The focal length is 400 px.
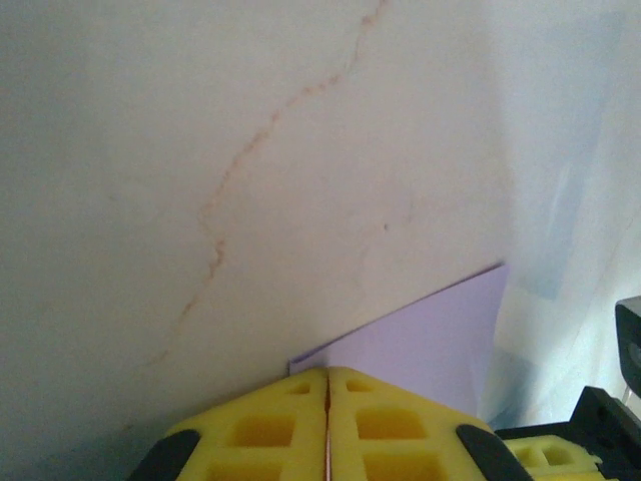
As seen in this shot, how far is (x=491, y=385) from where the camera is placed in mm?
172

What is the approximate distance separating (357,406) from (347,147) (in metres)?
0.049

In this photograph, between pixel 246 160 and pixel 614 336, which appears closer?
pixel 246 160

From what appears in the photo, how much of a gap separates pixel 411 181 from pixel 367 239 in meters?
0.018

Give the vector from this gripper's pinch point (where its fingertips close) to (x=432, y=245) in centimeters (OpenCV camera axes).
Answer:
(2.9, -3.3, 1.6)

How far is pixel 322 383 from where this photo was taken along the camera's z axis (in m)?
0.081

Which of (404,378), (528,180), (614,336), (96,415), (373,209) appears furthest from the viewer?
(614,336)

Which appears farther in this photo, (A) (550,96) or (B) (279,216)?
(A) (550,96)

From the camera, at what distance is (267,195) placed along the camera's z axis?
7.0 centimetres

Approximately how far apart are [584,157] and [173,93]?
17.9 cm

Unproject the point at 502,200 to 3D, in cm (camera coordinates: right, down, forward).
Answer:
(6.0, -1.3, 13.0)

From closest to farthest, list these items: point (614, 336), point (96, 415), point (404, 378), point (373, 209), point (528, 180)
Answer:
point (96, 415) < point (373, 209) < point (404, 378) < point (528, 180) < point (614, 336)

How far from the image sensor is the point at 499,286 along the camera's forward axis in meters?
0.147

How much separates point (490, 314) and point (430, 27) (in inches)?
4.18

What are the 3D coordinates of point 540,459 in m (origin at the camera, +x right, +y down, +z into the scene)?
(0.089, 0.089, 0.158)

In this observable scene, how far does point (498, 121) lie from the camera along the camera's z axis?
0.114m

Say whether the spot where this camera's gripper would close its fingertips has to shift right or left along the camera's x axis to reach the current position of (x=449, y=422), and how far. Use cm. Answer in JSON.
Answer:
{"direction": "right", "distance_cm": 2.0}

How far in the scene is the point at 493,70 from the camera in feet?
0.345

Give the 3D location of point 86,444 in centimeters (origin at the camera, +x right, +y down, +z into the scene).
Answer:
(-3.6, 3.2, 6.0)

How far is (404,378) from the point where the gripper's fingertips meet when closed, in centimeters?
3.5

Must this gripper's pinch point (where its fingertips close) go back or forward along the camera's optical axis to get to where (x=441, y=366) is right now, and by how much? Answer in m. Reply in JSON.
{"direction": "forward", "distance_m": 0.040}

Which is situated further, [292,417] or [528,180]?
[528,180]

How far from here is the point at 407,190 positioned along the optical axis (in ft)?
0.311

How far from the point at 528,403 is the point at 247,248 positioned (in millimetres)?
219

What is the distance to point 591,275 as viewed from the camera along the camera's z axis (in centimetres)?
23.6

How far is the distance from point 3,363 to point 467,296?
0.121 m

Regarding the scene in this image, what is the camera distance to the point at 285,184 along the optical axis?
0.234 feet
